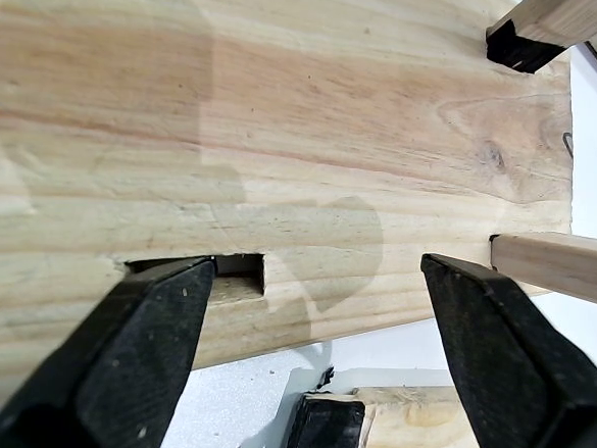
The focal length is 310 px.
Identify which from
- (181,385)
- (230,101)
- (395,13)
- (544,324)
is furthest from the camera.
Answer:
(395,13)

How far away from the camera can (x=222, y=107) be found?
103mm

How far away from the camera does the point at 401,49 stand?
0.135 meters

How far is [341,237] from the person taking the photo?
0.118m

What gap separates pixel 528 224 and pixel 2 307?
220 millimetres

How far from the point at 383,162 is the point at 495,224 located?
0.070 metres

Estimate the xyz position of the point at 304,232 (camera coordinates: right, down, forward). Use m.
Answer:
(0.002, 0.003, 0.113)

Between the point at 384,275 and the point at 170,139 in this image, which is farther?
the point at 384,275

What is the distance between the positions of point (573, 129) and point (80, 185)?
260 mm

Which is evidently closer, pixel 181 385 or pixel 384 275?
pixel 181 385

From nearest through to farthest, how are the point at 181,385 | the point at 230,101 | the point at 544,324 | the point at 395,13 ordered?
the point at 544,324
the point at 181,385
the point at 230,101
the point at 395,13

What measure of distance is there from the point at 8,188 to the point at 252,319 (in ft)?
0.256

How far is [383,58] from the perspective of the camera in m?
0.130

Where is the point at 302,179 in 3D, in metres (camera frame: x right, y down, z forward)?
(0.002, -0.016, 0.112)

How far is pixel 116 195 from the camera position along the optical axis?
0.091m

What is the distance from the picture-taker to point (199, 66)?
10.3 cm

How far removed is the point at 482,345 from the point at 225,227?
0.256ft

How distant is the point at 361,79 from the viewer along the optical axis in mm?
124

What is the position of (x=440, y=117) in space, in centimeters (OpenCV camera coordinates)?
(6.3, -4.7, 13.9)

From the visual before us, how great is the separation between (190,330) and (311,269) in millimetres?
49

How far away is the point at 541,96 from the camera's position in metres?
0.178

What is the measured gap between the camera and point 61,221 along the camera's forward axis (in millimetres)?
86

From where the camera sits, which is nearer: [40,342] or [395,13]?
[40,342]
